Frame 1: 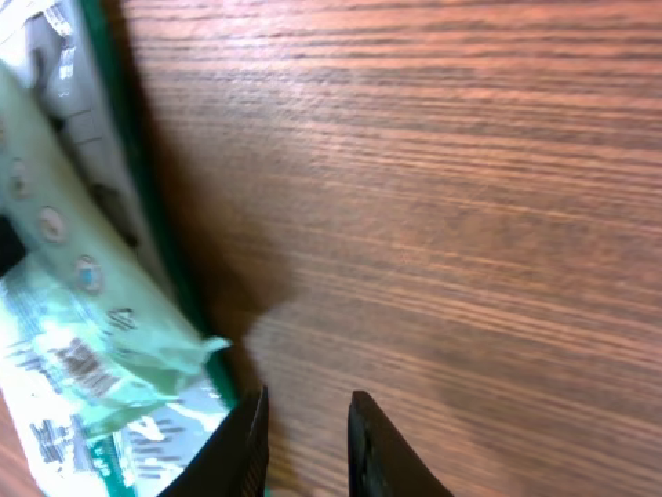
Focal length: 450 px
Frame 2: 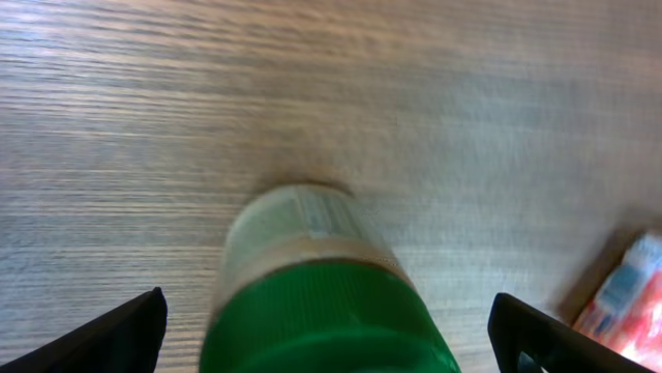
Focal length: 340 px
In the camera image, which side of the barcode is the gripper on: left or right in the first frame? right
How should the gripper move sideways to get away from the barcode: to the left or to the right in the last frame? left
